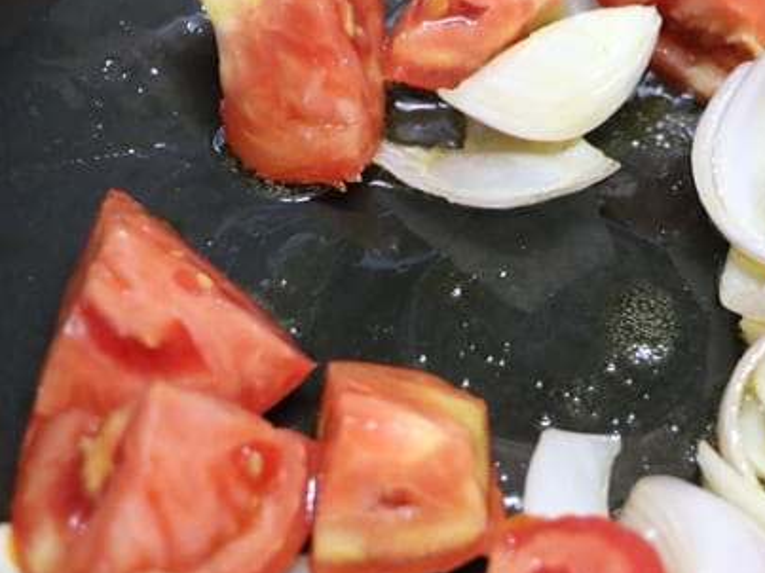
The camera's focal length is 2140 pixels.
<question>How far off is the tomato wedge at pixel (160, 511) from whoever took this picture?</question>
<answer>approximately 31.1 centimeters</answer>
